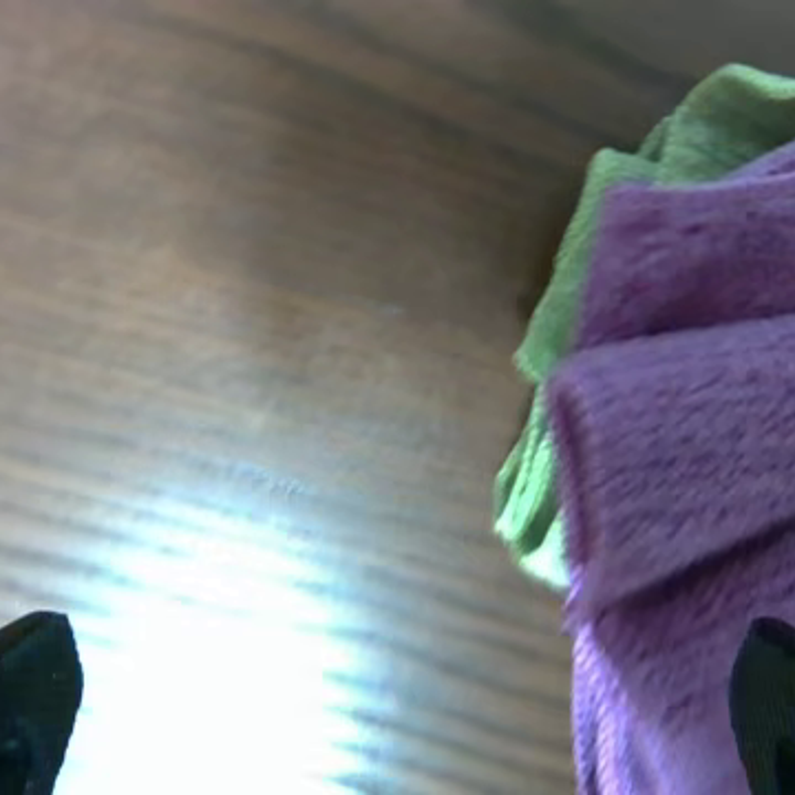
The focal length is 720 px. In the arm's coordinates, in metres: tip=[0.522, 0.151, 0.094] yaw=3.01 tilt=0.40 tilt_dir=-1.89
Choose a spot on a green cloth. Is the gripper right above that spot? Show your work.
Green cloth: at (749, 109)
Spot straight below the gripper: (366, 499)
Error right in the picture ≈ 0.084 m
Error up in the picture ≈ 0.095 m
Picture right, in the arm's axes = (cos(yaw), sin(yaw)) = (cos(3.01), sin(3.01)) = (-0.991, 0.131)
Picture up, in the arm's axes = (-sin(yaw), cos(yaw)) = (-0.131, -0.991)
Move = error right * picture right + error up * picture up = 0.084 * (-0.991, 0.131) + 0.095 * (-0.131, -0.991) = (-0.096, -0.083) m
Target = tip + move = (0.522, 0.151) + (-0.096, -0.083) = (0.426, 0.068) m
Length of the move = sqrt((-0.096)^2 + (-0.083)^2) = 0.127 m
Lined up (within 0.02 m)? 0.127 >= 0.02, so no
